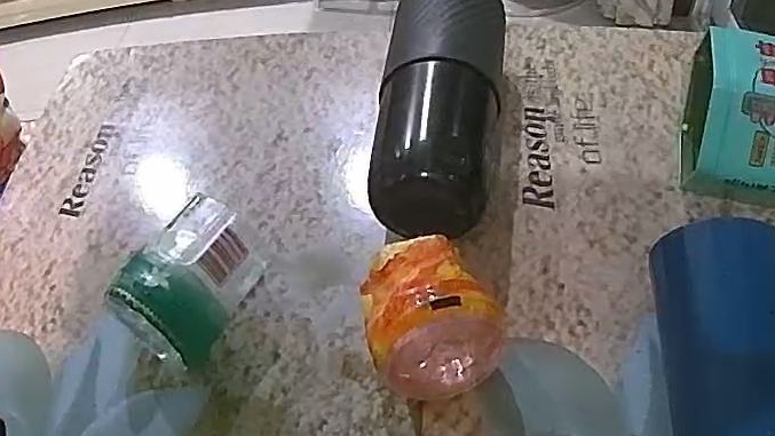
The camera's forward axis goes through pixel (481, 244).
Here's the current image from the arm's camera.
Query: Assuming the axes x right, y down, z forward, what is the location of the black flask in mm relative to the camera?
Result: (-27, -83, 386)
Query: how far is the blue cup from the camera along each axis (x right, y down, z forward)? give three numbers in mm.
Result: (111, 43, 314)
